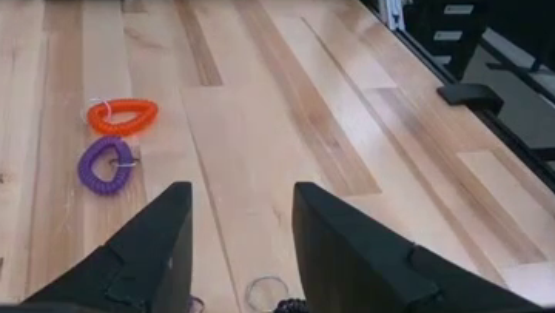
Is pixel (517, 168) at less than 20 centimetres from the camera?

no

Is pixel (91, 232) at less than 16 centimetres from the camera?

no

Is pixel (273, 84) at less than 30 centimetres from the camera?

no

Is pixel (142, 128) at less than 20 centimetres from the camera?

no

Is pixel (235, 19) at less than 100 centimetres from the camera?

yes

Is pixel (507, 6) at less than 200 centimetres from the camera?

yes

